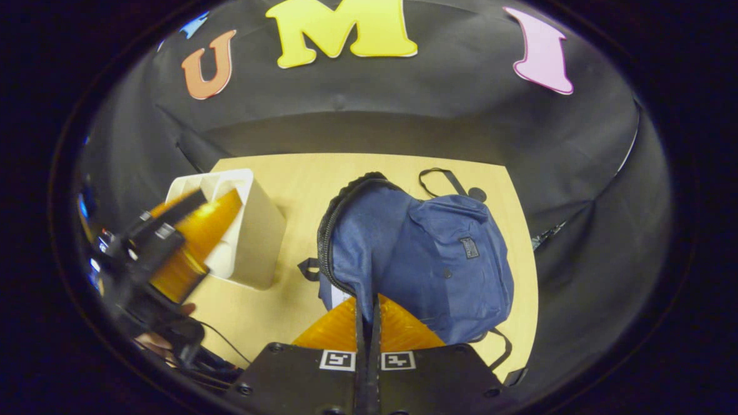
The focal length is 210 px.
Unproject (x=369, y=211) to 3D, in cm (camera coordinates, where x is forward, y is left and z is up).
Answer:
(17.7, -0.1, -0.3)

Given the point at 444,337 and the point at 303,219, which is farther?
the point at 303,219

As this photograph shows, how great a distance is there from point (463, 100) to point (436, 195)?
11.63 inches

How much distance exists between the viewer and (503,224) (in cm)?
46.9

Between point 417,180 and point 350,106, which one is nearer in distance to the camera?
point 350,106

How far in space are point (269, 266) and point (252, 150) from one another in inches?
21.41

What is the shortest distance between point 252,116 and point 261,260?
0.514m

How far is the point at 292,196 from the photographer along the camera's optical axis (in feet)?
1.869

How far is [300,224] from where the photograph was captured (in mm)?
509

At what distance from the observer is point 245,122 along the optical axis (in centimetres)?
55.4

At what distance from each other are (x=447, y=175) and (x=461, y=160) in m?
0.105

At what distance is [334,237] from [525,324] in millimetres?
514

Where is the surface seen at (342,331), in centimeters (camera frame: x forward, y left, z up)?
(8.8, 1.4, -7.2)

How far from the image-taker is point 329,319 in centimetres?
10.0

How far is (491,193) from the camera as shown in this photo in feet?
1.750

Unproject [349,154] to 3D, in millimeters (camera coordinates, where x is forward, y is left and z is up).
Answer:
(661, 61, 201)

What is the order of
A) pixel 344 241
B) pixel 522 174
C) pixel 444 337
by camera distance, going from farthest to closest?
pixel 522 174 > pixel 444 337 > pixel 344 241

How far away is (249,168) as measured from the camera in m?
0.678

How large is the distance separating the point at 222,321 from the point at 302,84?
73.2cm

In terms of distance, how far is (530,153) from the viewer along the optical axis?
468 millimetres

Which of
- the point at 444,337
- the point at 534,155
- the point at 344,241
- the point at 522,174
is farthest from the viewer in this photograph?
the point at 522,174

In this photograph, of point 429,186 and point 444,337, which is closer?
point 444,337

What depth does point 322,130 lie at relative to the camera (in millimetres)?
573
